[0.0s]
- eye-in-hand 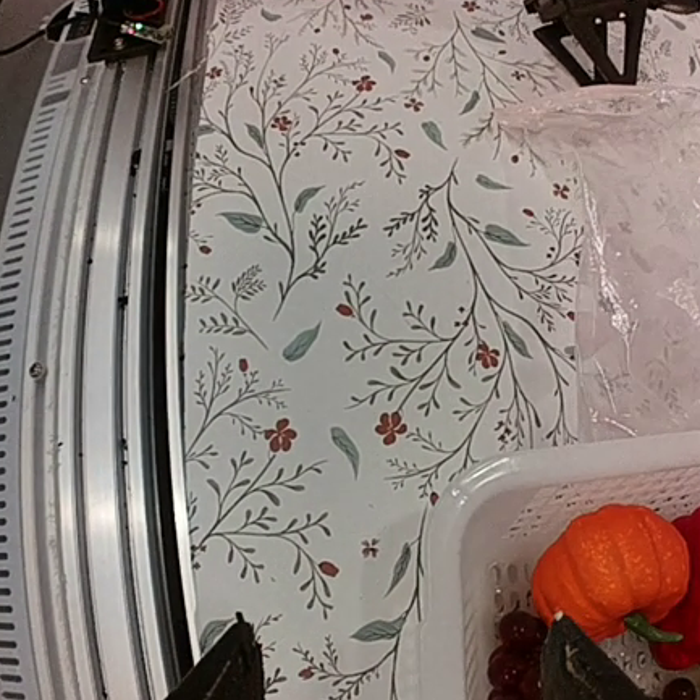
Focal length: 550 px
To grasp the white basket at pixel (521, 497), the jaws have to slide right.
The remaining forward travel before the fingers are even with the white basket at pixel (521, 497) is 107 mm.
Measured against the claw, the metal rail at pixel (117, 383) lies left.
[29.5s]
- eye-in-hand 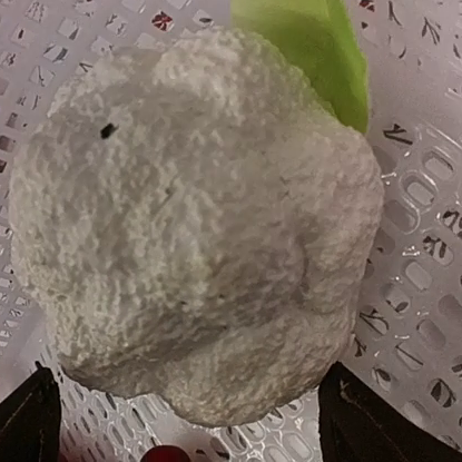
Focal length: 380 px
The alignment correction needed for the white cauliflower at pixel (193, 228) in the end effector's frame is 1 mm right and 51 mm up.
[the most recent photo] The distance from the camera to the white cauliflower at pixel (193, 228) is 71 mm.
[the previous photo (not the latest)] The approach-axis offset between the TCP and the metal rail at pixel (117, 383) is 215 mm.
